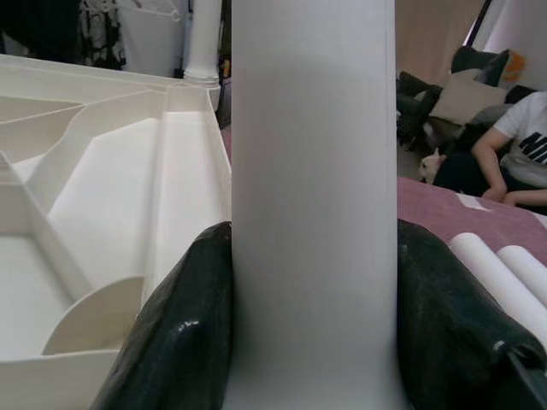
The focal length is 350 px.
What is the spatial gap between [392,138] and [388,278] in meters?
0.028

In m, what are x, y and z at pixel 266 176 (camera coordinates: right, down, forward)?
(-0.001, -0.004, 0.065)

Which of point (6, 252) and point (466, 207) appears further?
point (466, 207)

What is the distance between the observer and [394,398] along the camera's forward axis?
6.7cm

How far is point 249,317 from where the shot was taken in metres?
0.068

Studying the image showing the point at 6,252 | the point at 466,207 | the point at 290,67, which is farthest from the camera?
the point at 466,207

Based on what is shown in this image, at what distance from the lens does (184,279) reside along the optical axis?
64mm

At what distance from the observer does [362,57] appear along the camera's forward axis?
0.205ft

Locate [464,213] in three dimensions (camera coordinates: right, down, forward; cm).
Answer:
(20.6, 1.5, 36.6)

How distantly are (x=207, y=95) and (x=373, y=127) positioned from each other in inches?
15.95

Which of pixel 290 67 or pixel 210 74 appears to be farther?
pixel 210 74

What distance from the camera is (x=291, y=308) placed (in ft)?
0.209

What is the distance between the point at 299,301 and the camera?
63 millimetres

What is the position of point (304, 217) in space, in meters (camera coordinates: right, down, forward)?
(0.006, 0.003, 0.063)

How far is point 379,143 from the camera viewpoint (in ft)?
0.213

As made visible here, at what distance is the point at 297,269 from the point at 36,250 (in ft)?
0.568

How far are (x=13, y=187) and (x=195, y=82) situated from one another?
1.030 ft

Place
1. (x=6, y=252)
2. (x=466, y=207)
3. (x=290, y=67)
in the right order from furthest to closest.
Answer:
(x=466, y=207) > (x=6, y=252) > (x=290, y=67)

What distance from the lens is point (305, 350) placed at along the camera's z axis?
0.064m

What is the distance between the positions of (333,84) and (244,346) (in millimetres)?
54

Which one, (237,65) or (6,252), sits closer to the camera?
(237,65)

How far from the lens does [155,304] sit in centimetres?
6.1

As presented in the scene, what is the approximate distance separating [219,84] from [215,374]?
1.510ft
